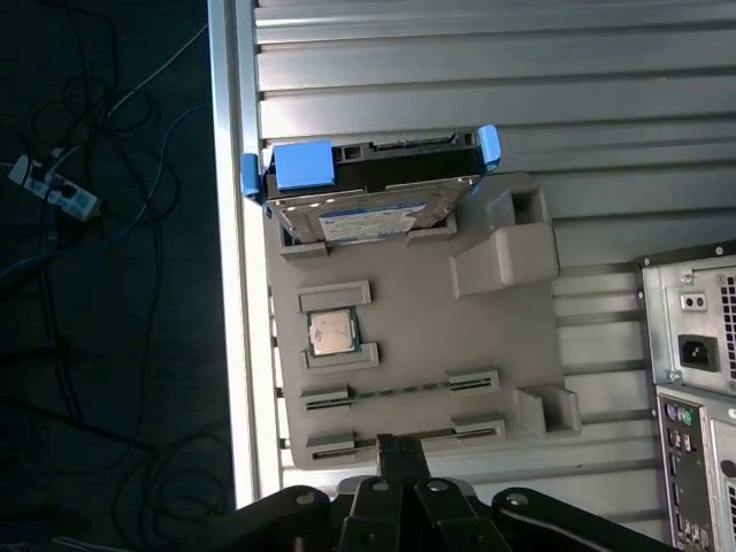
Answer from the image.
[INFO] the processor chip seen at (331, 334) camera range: 0.34 m
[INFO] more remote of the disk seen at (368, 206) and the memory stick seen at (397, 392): the memory stick
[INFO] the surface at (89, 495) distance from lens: 1.13 m
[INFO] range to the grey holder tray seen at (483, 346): 0.35 m
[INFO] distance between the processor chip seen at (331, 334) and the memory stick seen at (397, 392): 0.07 m
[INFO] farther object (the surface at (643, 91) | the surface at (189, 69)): the surface at (189, 69)
